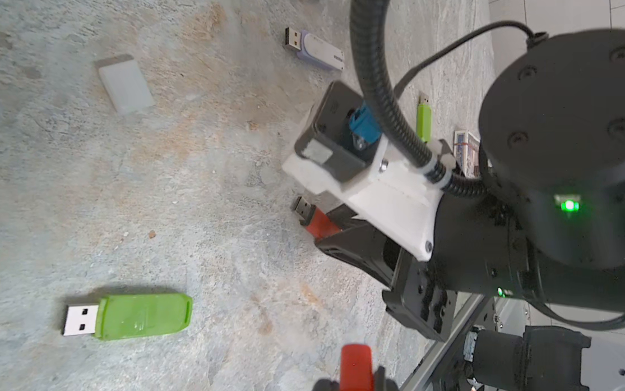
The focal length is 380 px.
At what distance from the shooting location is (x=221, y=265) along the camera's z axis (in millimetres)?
225

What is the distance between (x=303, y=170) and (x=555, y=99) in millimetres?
118

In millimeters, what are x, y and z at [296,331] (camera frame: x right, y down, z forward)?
(-10, 87, 266)

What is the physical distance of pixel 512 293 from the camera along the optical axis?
183mm

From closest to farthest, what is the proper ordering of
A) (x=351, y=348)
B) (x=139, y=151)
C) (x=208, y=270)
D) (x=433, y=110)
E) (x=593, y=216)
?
(x=351, y=348) < (x=593, y=216) < (x=139, y=151) < (x=208, y=270) < (x=433, y=110)

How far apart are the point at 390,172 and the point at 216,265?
0.361 ft

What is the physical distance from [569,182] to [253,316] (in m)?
0.190

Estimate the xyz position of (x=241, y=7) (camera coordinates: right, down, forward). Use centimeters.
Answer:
(-4.2, -10.8, 23.4)

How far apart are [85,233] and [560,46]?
205mm

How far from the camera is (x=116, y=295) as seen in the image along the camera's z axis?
18.2cm

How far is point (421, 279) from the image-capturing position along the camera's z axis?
206mm

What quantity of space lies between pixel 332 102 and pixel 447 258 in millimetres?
102

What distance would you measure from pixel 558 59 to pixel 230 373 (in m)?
0.222

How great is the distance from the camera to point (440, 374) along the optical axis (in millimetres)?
397

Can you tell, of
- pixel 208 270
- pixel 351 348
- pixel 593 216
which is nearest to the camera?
pixel 351 348

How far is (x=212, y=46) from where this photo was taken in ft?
0.723

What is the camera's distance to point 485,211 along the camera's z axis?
0.189 m

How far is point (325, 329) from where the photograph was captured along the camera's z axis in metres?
0.287

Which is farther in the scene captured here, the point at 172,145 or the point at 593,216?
the point at 172,145

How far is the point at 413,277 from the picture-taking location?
0.664 feet

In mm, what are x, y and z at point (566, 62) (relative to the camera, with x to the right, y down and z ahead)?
(89, -44, 120)

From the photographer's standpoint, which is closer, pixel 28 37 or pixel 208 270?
pixel 28 37

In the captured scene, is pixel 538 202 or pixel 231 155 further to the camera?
pixel 231 155
